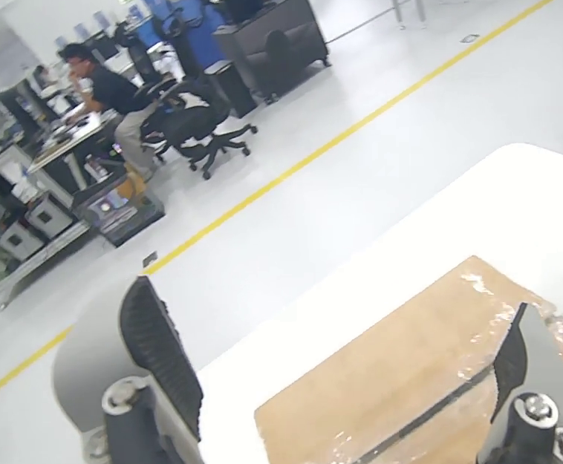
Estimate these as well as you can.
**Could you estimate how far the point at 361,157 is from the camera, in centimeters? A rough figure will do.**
approx. 225 centimeters

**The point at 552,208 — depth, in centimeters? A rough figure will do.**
approx. 56 centimeters

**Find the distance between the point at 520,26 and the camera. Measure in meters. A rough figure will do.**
approx. 2.59 meters

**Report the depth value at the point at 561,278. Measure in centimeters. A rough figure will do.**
approx. 46 centimeters

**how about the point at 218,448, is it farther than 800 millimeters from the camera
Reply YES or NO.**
NO

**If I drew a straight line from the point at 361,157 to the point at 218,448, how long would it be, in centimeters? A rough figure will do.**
approx. 198 centimeters

